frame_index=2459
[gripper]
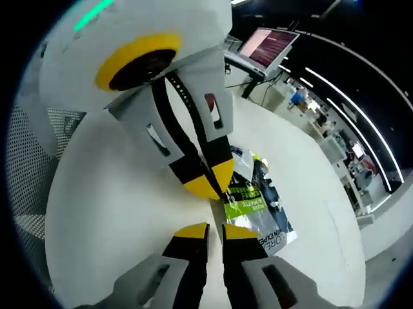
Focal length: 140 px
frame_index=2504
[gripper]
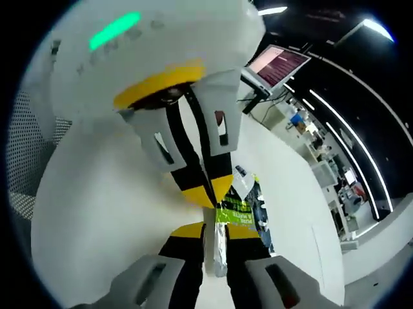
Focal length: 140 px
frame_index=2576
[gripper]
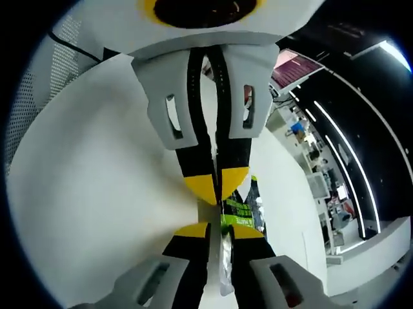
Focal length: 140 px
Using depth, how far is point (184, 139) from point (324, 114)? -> ~570.7 cm
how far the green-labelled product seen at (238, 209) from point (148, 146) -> ~11.5 cm
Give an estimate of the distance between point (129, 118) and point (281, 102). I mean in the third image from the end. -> ~338.3 cm
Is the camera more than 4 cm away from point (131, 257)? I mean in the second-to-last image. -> Yep
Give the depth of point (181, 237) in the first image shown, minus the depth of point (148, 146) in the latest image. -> -4.6 cm
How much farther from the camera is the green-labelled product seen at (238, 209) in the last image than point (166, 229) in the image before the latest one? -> 2.8 cm
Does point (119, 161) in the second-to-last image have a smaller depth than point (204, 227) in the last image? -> Nope
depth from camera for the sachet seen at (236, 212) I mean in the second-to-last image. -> ~15.6 cm
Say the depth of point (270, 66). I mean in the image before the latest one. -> ~48.8 cm
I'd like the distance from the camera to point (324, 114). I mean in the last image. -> ~365.1 cm
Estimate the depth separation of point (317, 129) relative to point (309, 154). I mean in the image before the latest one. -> ~201.4 cm
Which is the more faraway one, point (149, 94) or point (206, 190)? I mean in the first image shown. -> Point (206, 190)
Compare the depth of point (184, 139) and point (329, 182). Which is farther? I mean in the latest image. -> Point (329, 182)
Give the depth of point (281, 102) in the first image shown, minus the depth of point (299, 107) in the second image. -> -137.7 cm
